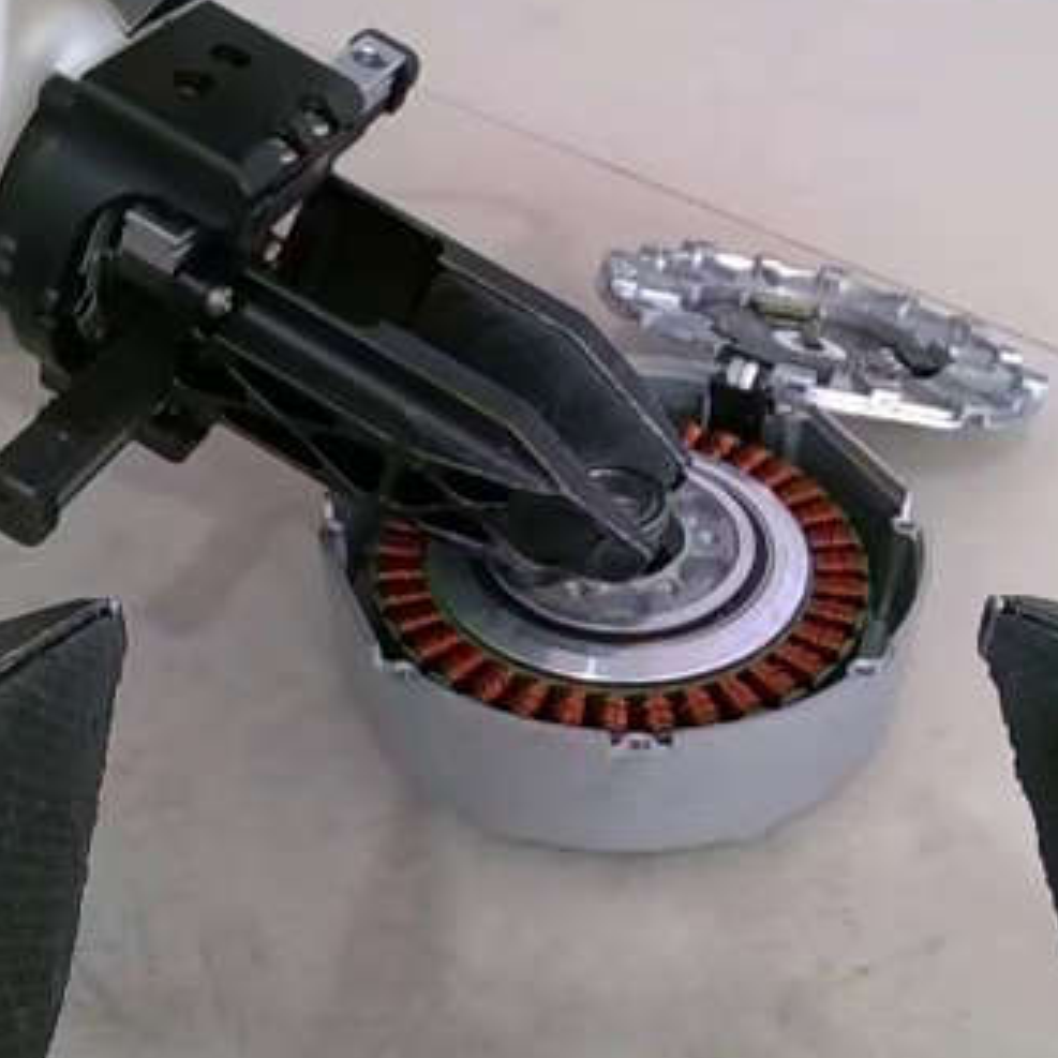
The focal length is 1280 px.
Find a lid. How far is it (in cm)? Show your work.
Pixel: (818, 336)
Endpoints: (598, 288), (1047, 385)
Apparent size = √((1047 − 598)² + (385 − 288)²) = 459 px
Real size ≈ 9.1 cm
Depth = focal length × real size / apparent size = 1280 × 9.1 / 459 = 25.4 cm
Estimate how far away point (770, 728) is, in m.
0.17
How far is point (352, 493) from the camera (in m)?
0.19
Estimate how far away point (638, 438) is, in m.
0.20
